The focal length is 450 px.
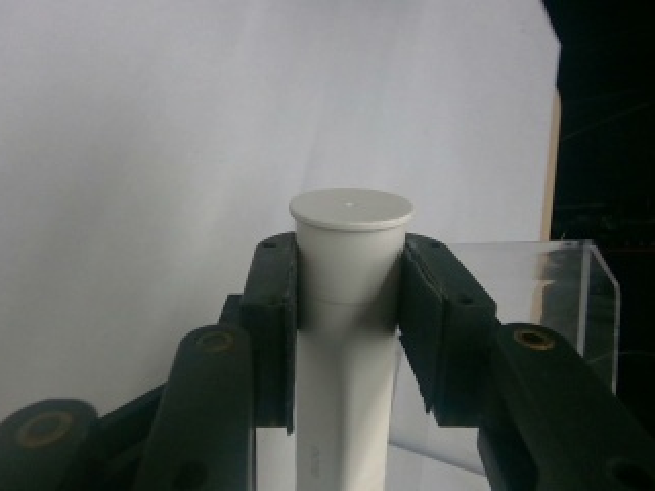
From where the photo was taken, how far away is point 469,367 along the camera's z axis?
0.076m

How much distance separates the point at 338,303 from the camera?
8.9cm

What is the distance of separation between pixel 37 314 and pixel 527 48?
456 millimetres

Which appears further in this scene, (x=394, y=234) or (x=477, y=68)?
(x=477, y=68)

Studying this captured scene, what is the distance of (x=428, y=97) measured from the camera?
0.285 m

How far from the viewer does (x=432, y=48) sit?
0.955ft

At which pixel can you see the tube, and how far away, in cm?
(346, 307), 8.9 cm

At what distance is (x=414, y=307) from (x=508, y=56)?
37.8cm

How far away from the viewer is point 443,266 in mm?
86

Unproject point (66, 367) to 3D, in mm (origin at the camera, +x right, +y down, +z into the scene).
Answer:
(-75, 35, 123)

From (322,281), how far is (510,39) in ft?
1.286

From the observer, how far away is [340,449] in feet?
0.318

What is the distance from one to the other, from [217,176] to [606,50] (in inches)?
52.60

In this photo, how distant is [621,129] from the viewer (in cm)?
123.1

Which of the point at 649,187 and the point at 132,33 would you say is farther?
the point at 649,187

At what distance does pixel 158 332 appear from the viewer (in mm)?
145

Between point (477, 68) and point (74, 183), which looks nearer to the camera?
point (74, 183)

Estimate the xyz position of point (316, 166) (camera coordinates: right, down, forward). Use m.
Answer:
(-0.005, -0.036, 0.206)
